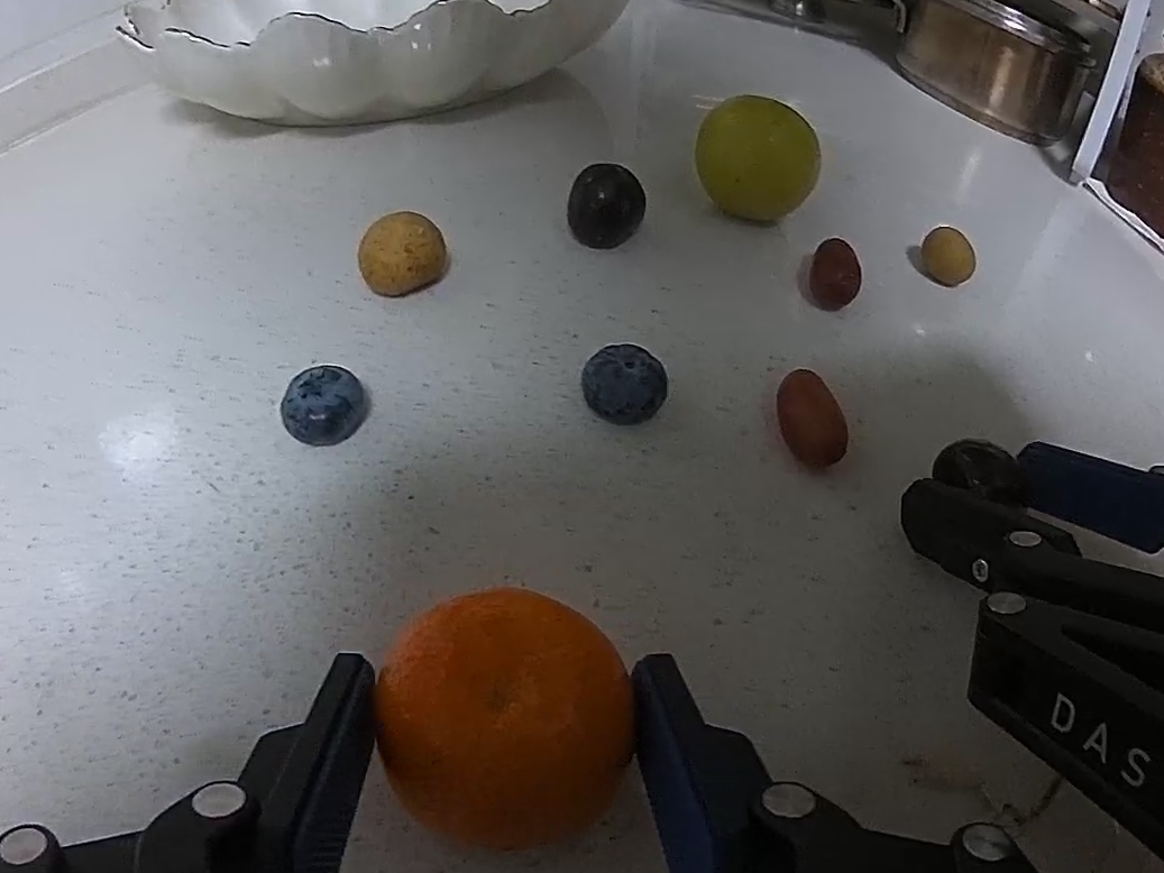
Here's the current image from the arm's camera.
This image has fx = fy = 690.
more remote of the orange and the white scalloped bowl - The white scalloped bowl
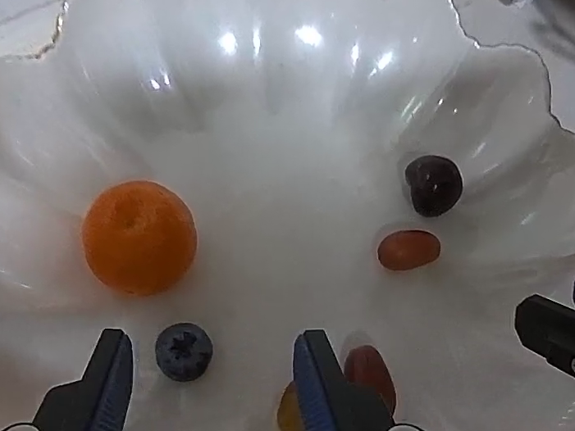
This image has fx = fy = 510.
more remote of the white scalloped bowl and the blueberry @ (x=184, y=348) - The white scalloped bowl
